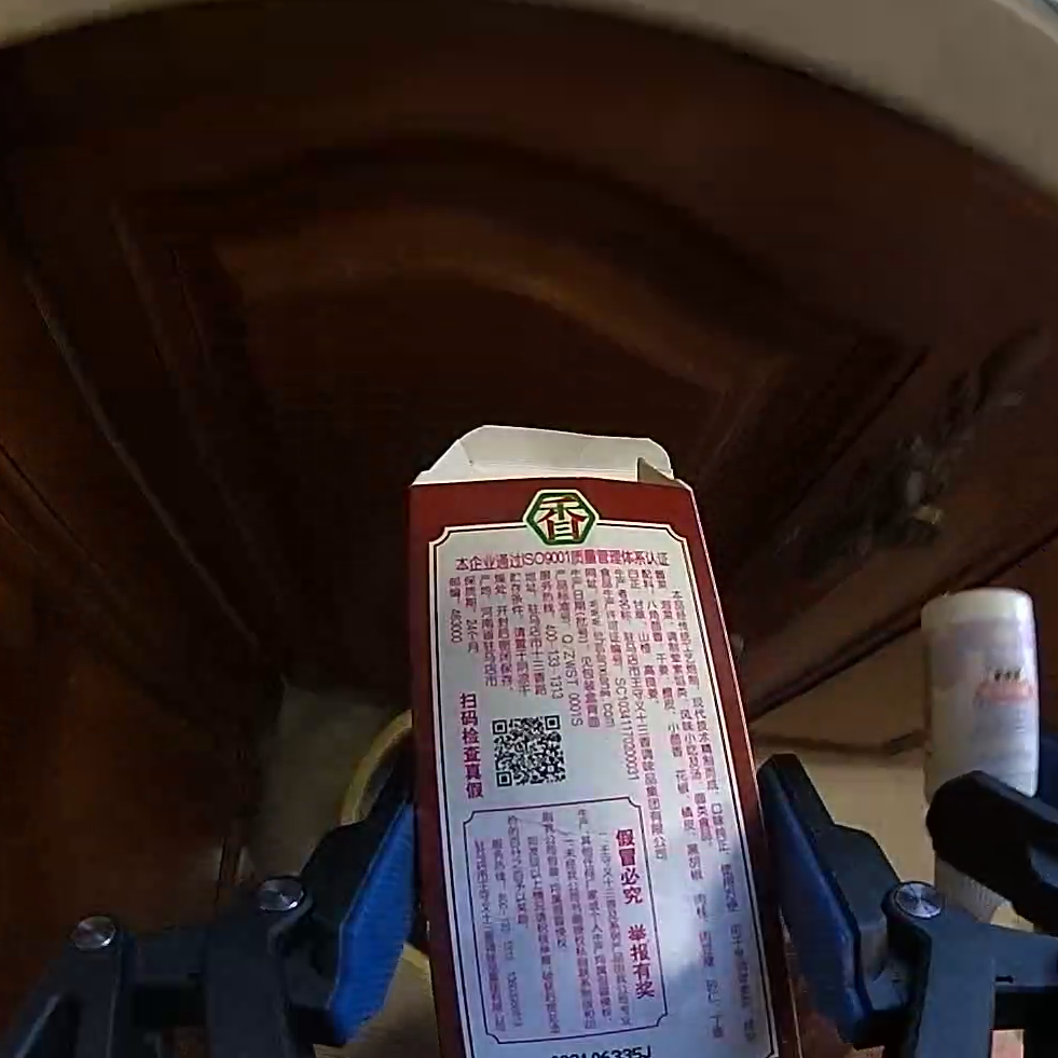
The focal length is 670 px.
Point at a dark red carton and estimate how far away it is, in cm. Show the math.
Pixel: (593, 788)
Edges: (416, 800), (749, 748)
Size in the image = √((749 - 416)² + (800 - 748)²) = 337 px
Real size ≈ 5.2 cm
Depth = focal length × real size / size in the image = 670 × 5.2 / 337 = 10.3 cm
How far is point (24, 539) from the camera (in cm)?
20.2
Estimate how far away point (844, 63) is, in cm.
9.2
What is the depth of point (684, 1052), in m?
0.08
